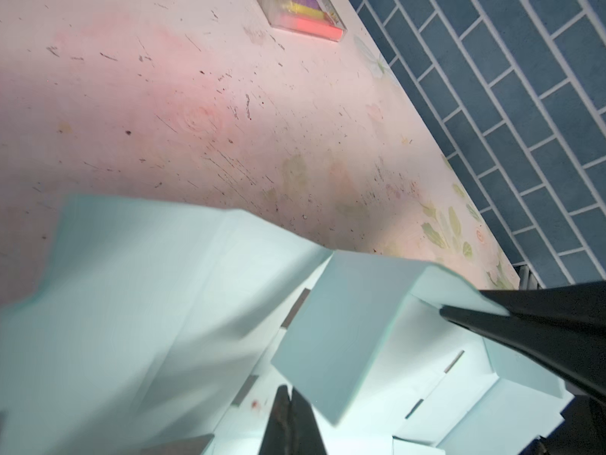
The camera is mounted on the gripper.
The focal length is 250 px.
The spot at (450, 255) is how far from the spot at (481, 56)? I need it in millimetres. Digits only. 348
Which object has the greater depth, the spot at (519, 310) or the spot at (178, 63)? spot at (178, 63)
From this vantage point, how far off is the spot at (427, 369)? I need it in millimetres. Digits only. 149
Which is farther out, the spot at (79, 66) or the spot at (450, 255)? spot at (450, 255)
